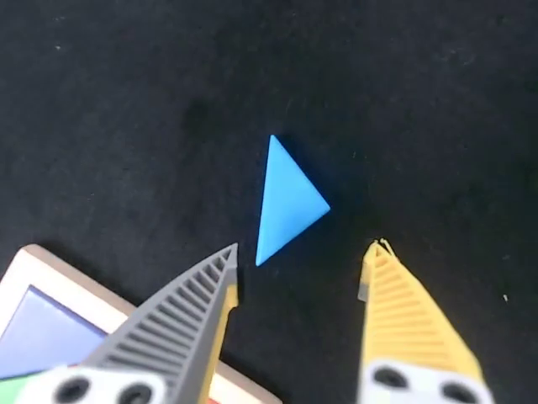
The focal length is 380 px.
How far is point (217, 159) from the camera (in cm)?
13.4
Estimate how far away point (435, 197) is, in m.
0.134
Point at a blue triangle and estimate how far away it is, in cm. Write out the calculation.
Location: (287, 203)
Edge pixels: (262, 200), (330, 207)
Size in the image = √((330 - 262)² + (207 - 200)²) = 68 px
Actual size ≈ 2.3 cm
Depth = focal length · actual size / size in the image = 380 · 2.3 / 68 = 12.9 cm
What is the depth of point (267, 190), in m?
0.131
